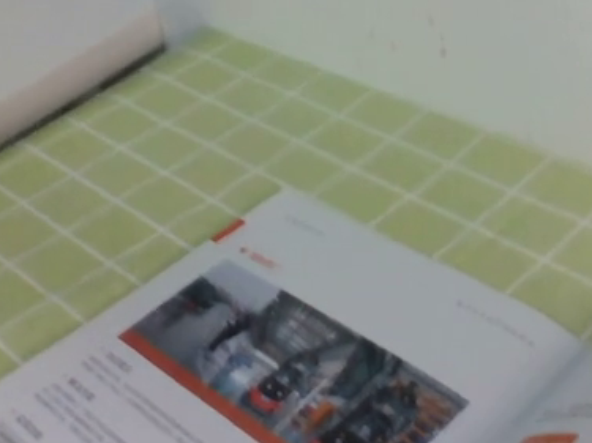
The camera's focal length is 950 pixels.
Q: What's the depth to the spot at pixel (33, 126) (cm)?
A: 77.1 centimetres
Q: What's the depth to the spot at pixel (87, 316) (cm)?
A: 53.2 centimetres
Q: What's the depth to the spot at pixel (51, 350) (cm)?
A: 51.1 centimetres
Q: What's the depth to the spot at pixel (589, 306) (cm)?
A: 48.5 centimetres
Q: What's the depth to the spot at pixel (575, 407) (cm)?
A: 41.7 centimetres
Q: What's the depth to the spot at pixel (120, 120) (cm)?
A: 68.9 centimetres
Q: distance camera the spot at pixel (35, 125)
(in cm)
A: 77.2 centimetres
